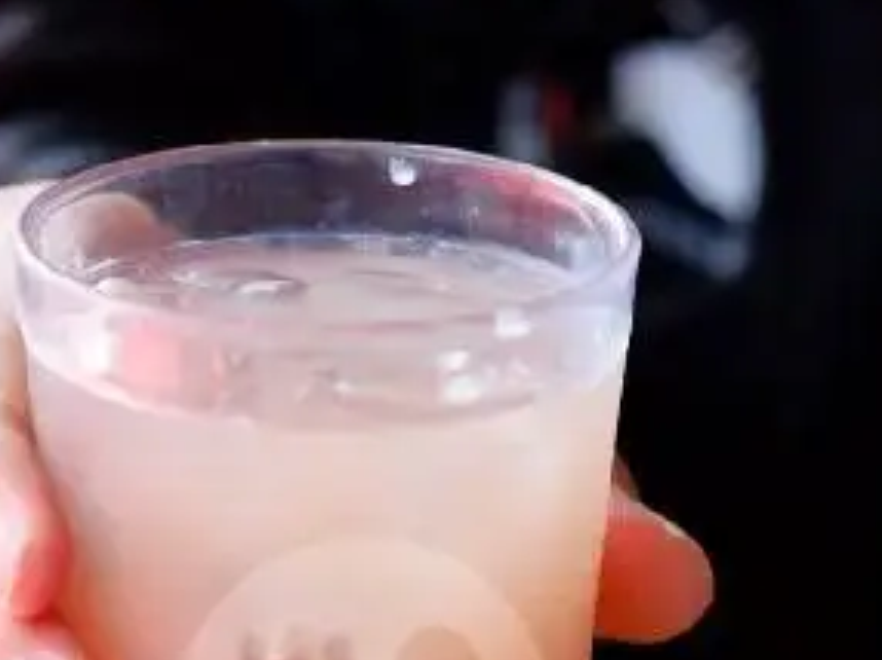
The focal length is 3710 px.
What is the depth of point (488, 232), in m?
0.491
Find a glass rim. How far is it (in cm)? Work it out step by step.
Location: (313, 328)
Opposite edges: (16, 235), (639, 248)
Apparent span = √((639 - 16)² + (248 - 235)²) = 623 px
Actual span ≈ 7.9 cm
Distance from the camera = focal length · actual span / apparent span = 3710 · 7.9 / 623 = 47.0 cm
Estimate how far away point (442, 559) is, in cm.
45.4
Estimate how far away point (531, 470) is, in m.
0.457
